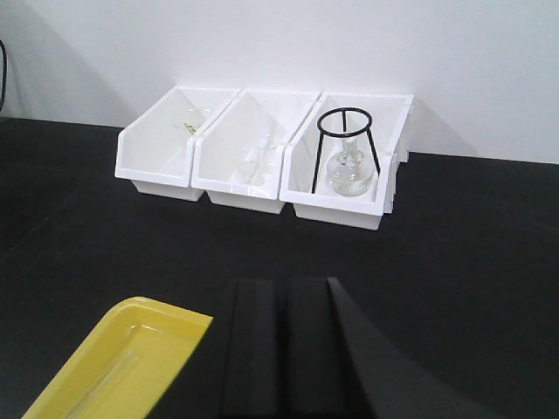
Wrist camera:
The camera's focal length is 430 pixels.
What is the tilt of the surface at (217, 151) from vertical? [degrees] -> ~6 deg
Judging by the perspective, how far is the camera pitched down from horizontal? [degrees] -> ~40 deg
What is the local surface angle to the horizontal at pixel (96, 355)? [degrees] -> ~63 deg
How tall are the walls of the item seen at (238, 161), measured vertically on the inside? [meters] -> ~0.105 m
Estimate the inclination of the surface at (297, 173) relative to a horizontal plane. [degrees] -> ~82 deg
